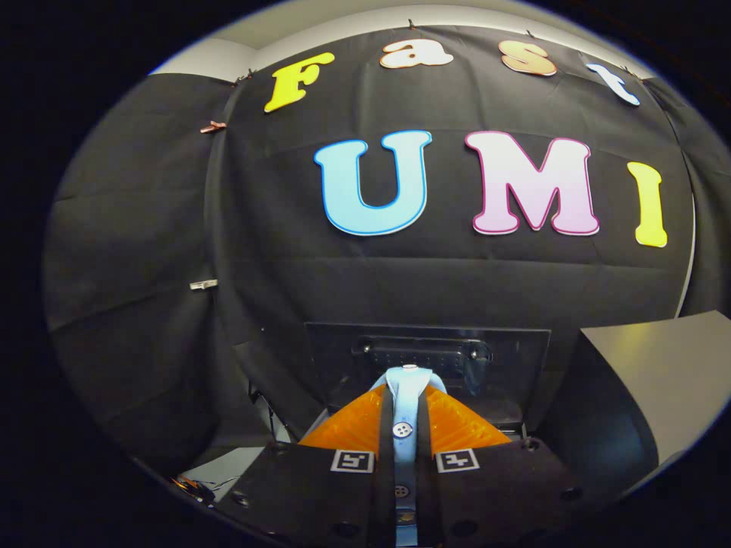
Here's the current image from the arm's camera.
What depth does the camera see the spot at (x=474, y=337) at?
a: 21.6 cm b: 30.3 cm c: 15.4 cm d: 42.6 cm
b

distance from camera to the recessed handle-like fitting at pixel (x=423, y=354)?
a: 50.2 cm b: 32.4 cm
b

Which sits closer to the camera, the spot at (x=461, y=156) or the spot at (x=305, y=301), in this frame?
a: the spot at (x=461, y=156) b: the spot at (x=305, y=301)
a

How far does the spot at (x=308, y=115) lie from the point of view of this shot?
a: 180.3 cm b: 62.5 cm c: 36.8 cm d: 106.1 cm
b

